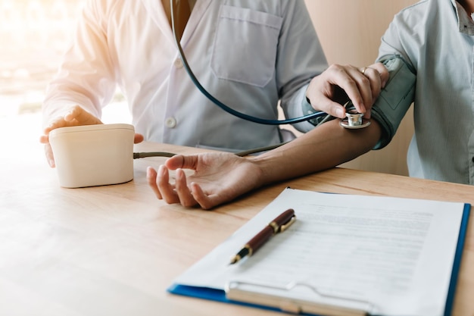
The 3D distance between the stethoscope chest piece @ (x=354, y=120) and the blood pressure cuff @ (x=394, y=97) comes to 0.13 meters.
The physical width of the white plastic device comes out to 0.12 meters.
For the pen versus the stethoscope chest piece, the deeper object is the stethoscope chest piece.
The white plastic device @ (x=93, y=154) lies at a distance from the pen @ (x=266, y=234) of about 0.35 meters.
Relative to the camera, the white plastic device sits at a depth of 1.20 meters.
